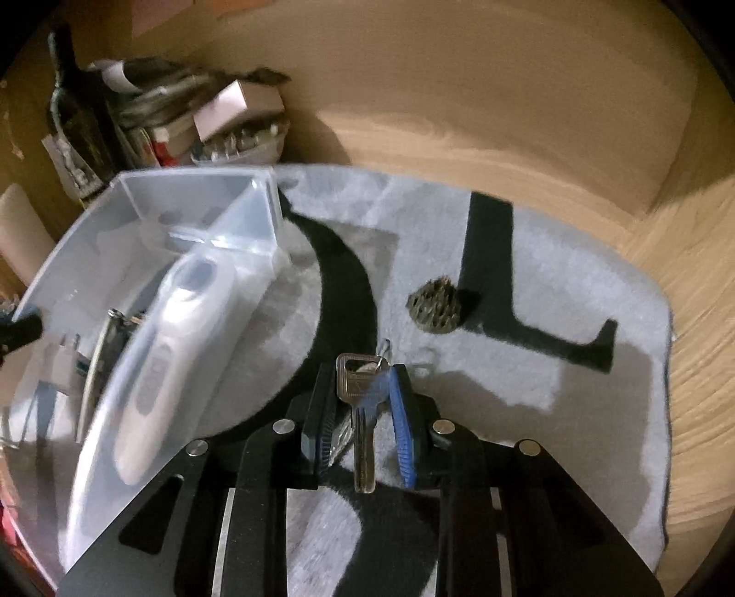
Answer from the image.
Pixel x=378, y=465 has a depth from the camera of 12.5 cm.
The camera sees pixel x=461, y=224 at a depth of 21.7 cm.
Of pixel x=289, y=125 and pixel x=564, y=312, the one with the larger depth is pixel x=289, y=125.
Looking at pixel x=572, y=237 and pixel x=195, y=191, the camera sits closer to pixel x=195, y=191.
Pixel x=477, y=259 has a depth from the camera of 19.9 cm.
